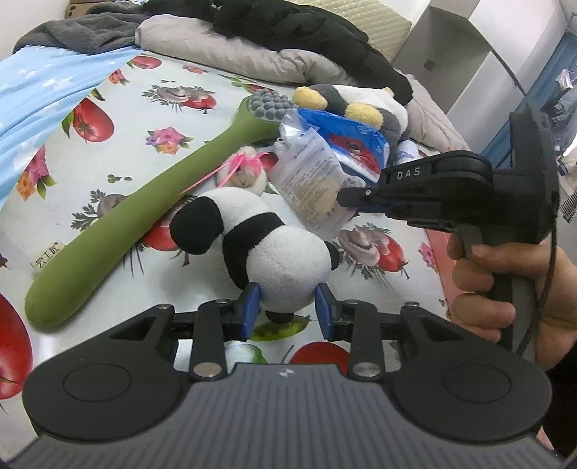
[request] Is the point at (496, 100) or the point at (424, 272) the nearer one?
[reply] The point at (424, 272).
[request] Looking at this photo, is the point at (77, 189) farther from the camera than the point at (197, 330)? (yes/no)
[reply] Yes.
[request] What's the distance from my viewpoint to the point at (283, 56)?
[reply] Approximately 546 mm.
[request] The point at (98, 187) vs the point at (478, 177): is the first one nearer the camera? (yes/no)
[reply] No.
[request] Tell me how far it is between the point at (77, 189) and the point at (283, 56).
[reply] Approximately 544 mm.
